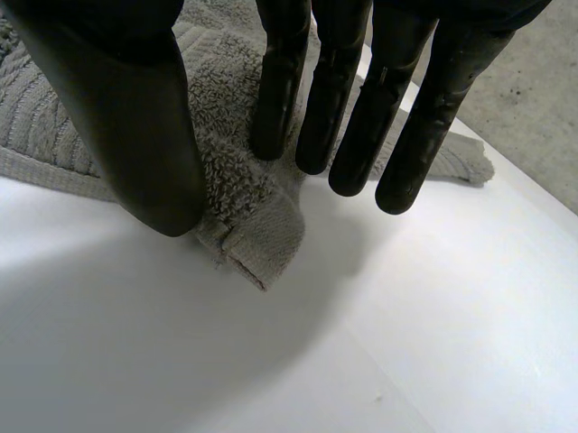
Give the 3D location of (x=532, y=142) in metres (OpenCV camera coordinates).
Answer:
(0.367, -0.105, 0.524)

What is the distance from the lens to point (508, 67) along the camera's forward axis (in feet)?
1.704

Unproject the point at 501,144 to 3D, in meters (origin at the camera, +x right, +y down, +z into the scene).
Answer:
(0.335, -0.107, 0.548)

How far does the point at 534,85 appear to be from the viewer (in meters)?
0.507

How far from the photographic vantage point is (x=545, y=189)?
521 millimetres

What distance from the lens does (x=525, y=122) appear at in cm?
52.3

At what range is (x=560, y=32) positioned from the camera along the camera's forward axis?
1.566 ft

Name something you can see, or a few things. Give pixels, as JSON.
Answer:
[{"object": "towel", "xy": [258, 238]}]

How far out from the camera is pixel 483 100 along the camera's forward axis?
54.9 cm

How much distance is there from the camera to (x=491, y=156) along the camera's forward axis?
20.07 inches

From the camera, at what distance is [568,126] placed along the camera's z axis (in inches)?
19.46

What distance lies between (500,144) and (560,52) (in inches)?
5.41
